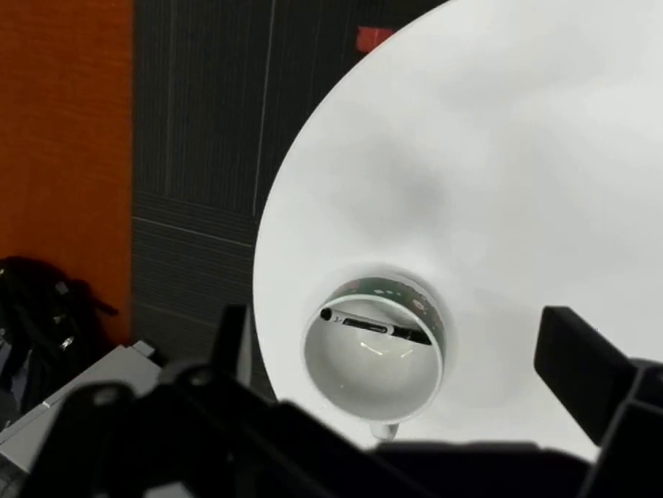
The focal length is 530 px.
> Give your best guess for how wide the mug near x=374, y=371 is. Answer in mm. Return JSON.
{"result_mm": 114}
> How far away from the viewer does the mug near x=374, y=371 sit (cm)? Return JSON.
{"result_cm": 50.8}
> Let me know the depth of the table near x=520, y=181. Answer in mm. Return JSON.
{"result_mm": 439}
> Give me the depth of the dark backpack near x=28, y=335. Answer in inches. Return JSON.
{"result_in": 58.7}
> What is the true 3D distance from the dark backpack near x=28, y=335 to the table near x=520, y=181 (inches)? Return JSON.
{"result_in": 56.0}
